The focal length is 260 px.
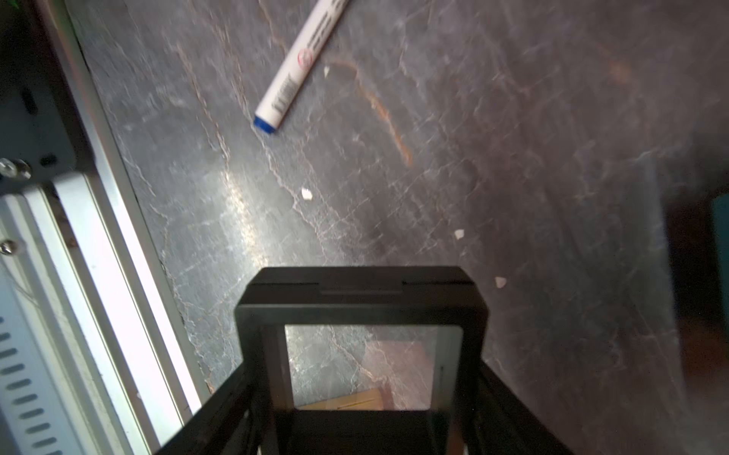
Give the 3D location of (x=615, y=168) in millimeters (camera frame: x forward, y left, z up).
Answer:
(193, -195, 39)

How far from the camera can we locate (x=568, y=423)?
20.9 cm

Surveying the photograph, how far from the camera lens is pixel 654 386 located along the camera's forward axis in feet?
0.689

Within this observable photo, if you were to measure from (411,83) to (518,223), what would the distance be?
0.125 meters

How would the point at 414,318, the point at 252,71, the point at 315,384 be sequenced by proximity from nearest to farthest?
the point at 414,318
the point at 252,71
the point at 315,384

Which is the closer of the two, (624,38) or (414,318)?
(414,318)

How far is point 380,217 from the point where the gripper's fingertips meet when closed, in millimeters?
107

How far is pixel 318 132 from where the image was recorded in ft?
0.586

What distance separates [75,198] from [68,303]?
6.9 centimetres

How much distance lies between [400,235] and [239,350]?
143mm

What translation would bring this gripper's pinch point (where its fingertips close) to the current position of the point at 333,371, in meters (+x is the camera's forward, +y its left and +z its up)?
(0.098, 0.020, -0.054)

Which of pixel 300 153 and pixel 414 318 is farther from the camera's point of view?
pixel 300 153

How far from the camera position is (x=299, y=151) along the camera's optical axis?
7.04 inches

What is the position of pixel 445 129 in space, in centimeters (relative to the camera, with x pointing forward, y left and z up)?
(18.4, -6.2, 6.3)

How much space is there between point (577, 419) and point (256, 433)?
0.262 metres

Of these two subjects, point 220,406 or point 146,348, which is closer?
point 220,406

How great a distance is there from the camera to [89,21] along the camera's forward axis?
6.47 inches

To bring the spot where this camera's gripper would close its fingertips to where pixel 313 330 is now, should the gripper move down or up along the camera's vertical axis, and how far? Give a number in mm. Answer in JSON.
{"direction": "down", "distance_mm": 24}

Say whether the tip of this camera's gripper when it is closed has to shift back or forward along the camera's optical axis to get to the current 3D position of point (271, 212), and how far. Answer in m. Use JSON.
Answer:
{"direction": "forward", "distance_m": 0.086}

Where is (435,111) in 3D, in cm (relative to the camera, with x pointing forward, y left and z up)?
(18.2, -5.5, 7.4)

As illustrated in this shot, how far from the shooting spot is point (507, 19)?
180mm

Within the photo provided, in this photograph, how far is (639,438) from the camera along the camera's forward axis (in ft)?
0.700

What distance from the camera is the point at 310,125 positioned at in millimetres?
178

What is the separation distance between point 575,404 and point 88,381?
371 mm

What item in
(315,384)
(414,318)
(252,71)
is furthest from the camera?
(315,384)

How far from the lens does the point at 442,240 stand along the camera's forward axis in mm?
190

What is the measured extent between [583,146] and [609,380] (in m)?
0.178
